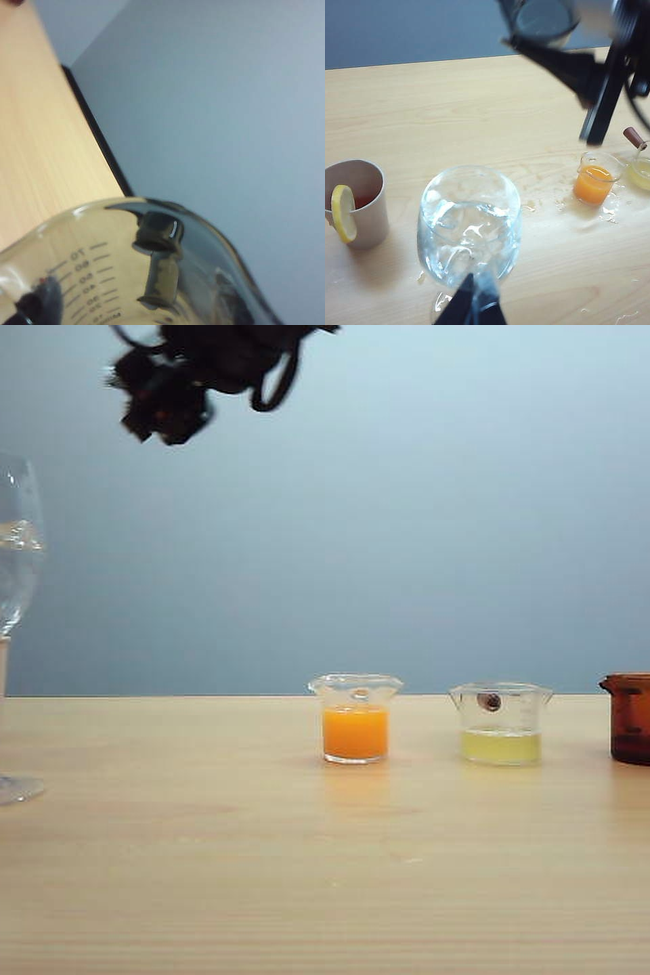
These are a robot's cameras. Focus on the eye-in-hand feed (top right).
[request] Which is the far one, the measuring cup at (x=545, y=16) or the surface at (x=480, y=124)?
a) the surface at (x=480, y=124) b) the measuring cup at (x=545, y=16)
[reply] a
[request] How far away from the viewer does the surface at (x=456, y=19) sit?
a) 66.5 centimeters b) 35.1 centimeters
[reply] a
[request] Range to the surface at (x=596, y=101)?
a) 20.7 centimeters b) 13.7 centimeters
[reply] a
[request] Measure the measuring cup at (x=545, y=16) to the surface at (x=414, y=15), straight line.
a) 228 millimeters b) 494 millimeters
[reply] b
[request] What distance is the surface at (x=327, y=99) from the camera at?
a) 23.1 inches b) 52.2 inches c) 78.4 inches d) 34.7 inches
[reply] a
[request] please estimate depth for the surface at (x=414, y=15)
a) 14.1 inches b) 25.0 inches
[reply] b
